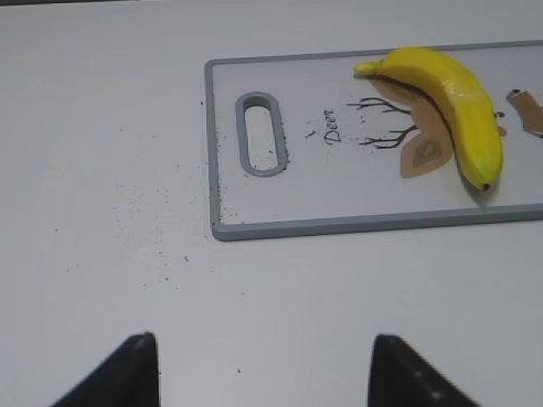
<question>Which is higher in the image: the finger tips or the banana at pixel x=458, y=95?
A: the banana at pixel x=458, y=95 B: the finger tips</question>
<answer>A</answer>
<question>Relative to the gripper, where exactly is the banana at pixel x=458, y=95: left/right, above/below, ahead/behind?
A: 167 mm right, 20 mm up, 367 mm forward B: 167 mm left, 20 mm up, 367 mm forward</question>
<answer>A</answer>
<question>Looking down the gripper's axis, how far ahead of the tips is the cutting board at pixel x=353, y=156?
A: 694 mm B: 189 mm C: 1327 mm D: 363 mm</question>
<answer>D</answer>
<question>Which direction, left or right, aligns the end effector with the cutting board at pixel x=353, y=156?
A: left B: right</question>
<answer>B</answer>
